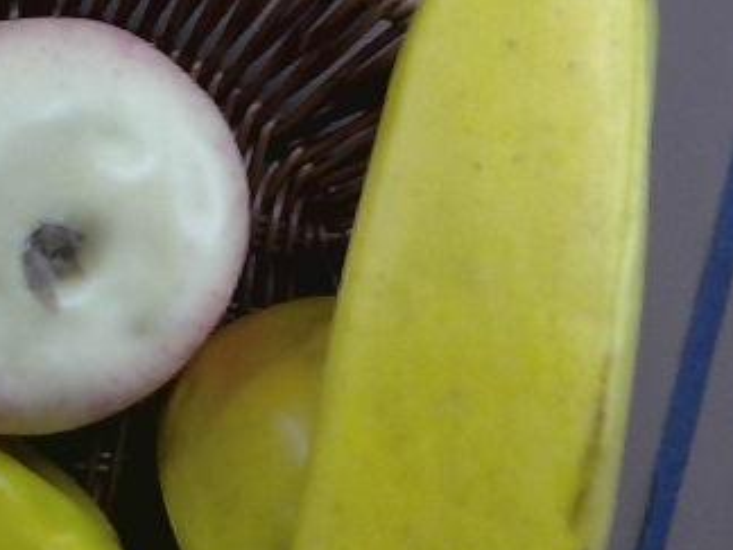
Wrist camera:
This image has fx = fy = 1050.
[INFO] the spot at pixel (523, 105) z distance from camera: 13 centimeters.
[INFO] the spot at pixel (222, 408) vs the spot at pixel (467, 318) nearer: The spot at pixel (467, 318).
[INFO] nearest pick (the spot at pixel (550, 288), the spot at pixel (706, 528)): The spot at pixel (550, 288).
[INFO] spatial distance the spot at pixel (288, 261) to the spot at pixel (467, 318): 13 centimeters.
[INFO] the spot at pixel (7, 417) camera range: 18 centimeters.
